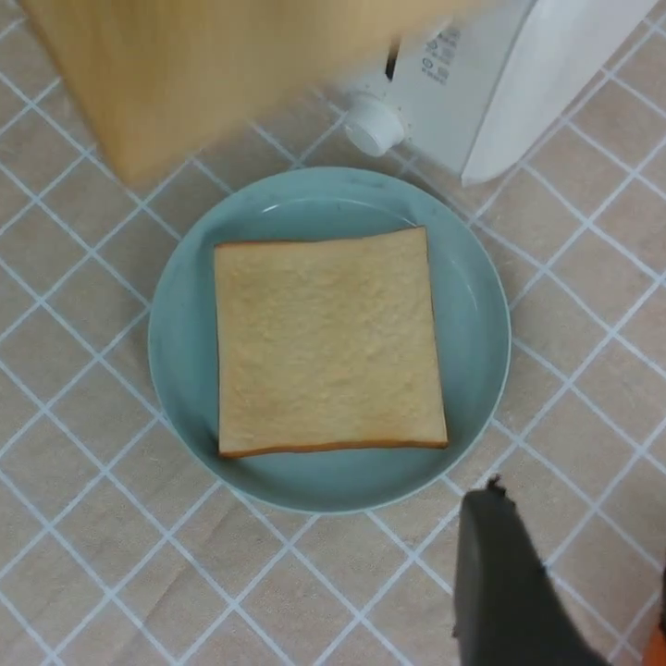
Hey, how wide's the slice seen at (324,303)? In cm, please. 10.9 cm
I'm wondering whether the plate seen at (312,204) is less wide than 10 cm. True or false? false
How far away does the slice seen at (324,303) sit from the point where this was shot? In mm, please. 426 mm
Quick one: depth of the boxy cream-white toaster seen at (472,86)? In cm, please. 36.8 cm
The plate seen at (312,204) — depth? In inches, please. 18.6 in
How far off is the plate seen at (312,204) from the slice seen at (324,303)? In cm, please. 7.5 cm
